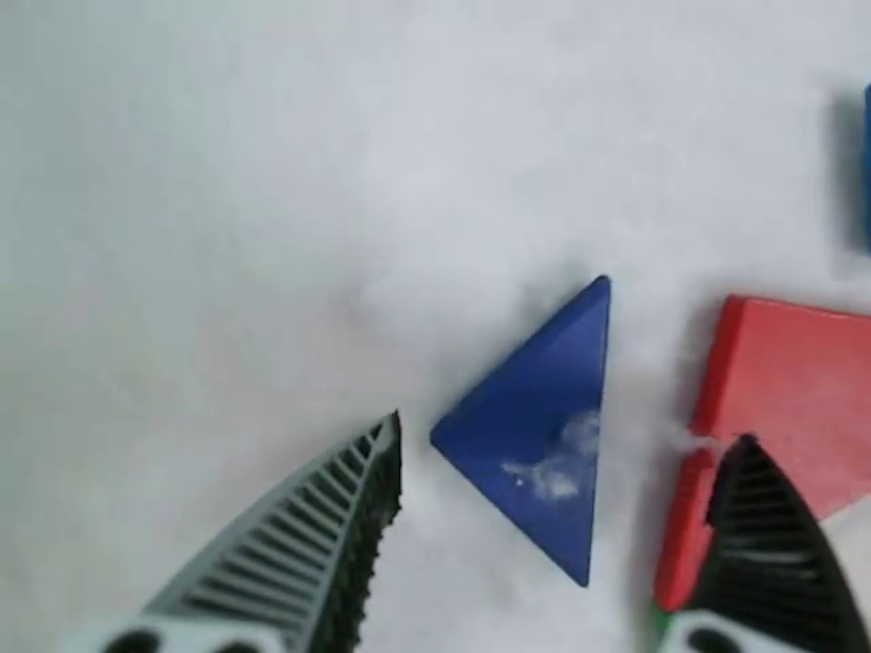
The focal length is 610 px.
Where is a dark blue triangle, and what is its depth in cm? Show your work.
Position in the image: (521, 436)
Edge pixels: (441, 419), (598, 431)
Size in the image = sqrt((598 - 441)**2 + (431 - 419)**2) = 157 px
Actual size ~ 3.2 cm
Depth = focal length * actual size / size in the image = 610 * 3.2 / 157 = 12.4 cm
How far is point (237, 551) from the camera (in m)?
0.088
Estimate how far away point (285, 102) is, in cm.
11.7
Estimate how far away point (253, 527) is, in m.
0.092
